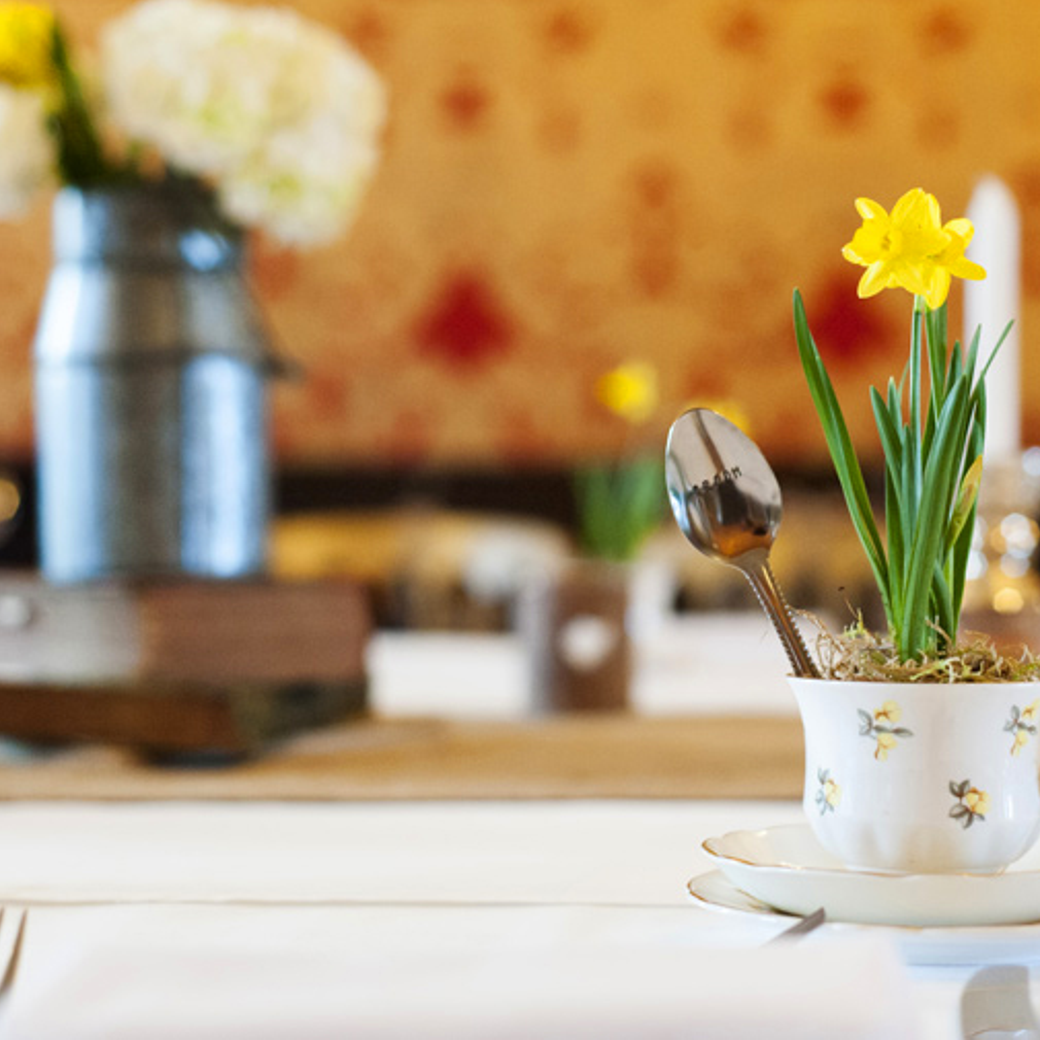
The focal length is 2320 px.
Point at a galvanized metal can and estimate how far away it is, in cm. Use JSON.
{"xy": [149, 392], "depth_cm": 125.2}
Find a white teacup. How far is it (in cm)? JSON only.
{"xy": [938, 769], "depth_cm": 75.7}
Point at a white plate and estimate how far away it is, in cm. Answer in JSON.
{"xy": [985, 938], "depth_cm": 69.0}
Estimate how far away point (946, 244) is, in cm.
74.8
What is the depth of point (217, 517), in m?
1.272
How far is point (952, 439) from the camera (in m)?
0.771
